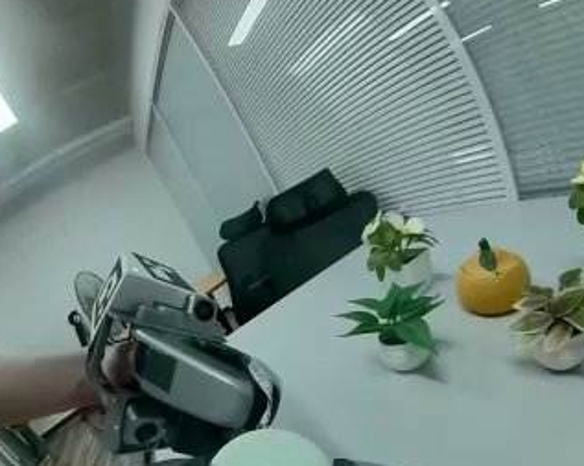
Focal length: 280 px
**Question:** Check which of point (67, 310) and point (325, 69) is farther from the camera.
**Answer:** point (67, 310)

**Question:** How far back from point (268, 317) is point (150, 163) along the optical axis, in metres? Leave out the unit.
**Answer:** 2.80

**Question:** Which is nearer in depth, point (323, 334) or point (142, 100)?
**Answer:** point (323, 334)

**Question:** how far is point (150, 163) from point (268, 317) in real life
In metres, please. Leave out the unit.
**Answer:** 3.50

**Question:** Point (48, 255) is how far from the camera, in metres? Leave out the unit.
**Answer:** 2.75

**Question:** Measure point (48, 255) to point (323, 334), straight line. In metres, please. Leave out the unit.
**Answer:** 3.78

